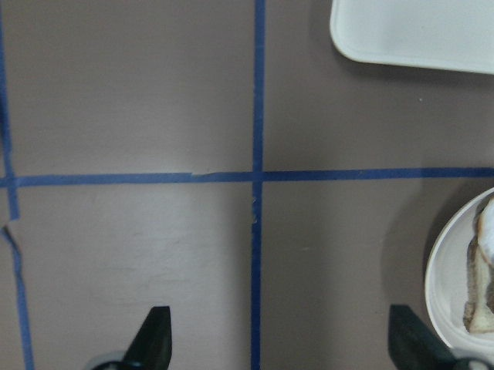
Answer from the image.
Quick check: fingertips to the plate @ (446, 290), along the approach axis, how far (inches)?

Still 6.9 inches.

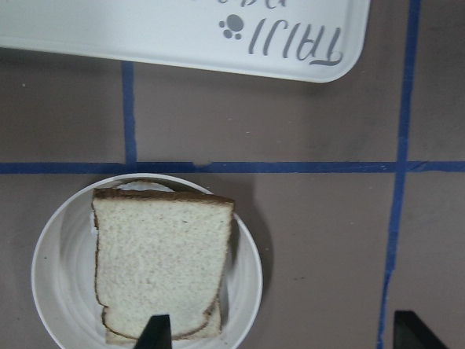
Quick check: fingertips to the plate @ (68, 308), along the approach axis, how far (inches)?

Still 6.8 inches.

